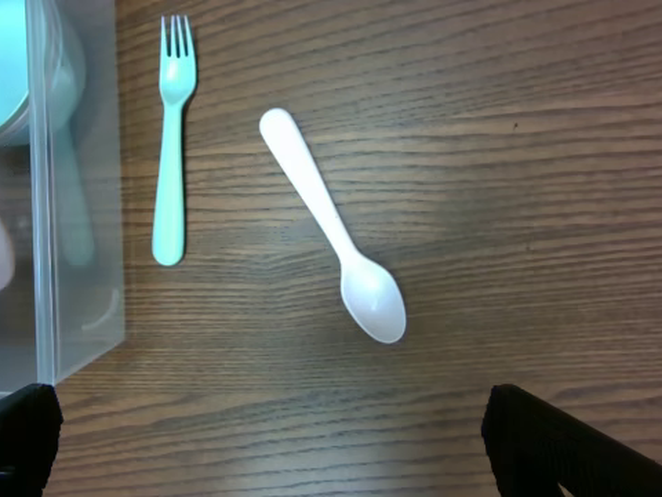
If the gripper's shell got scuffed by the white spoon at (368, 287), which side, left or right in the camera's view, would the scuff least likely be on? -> left
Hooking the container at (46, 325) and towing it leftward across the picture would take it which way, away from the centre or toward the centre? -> away from the centre
